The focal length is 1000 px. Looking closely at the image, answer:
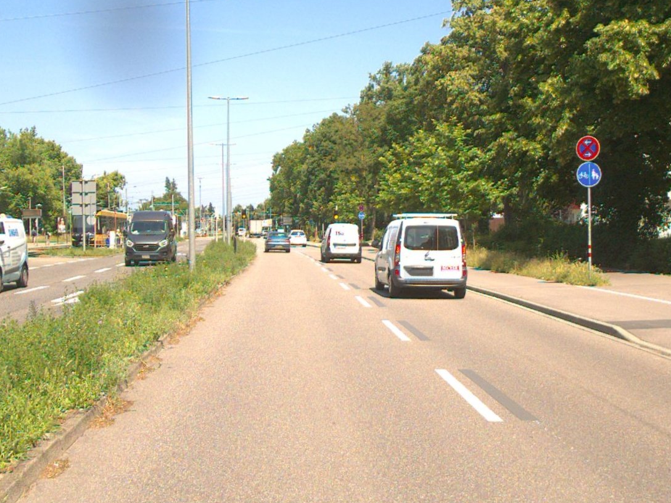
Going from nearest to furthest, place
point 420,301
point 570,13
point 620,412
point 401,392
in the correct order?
point 620,412, point 401,392, point 420,301, point 570,13

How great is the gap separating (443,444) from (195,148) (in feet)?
67.1

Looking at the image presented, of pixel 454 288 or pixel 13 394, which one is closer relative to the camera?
pixel 13 394

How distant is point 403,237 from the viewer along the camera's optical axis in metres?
22.0

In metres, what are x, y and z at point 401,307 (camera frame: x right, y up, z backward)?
(1.28, -1.05, -19.50)

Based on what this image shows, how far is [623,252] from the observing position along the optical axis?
1360 inches

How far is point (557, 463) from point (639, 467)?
1.71ft

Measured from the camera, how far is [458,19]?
198 feet

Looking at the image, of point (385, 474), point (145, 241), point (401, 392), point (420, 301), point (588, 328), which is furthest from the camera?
point (145, 241)

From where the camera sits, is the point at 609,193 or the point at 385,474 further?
the point at 609,193

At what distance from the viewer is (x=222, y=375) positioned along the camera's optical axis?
10.4m

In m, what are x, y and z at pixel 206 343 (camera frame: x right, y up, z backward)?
(-1.72, -1.16, -13.28)

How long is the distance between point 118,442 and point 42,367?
0.99 m

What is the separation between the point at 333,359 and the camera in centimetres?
1179

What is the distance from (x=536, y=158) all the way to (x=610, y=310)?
2641 cm

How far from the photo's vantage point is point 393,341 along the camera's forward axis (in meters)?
13.8

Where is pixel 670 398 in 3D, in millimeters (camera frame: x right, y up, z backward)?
(3134, -1309, -9424)

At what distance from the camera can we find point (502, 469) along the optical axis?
21.2 feet

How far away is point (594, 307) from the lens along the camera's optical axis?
1825 cm

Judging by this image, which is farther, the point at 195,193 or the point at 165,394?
the point at 195,193

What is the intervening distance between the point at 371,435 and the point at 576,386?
3.40 m

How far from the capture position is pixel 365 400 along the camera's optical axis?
899cm

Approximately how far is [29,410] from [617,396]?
217 inches
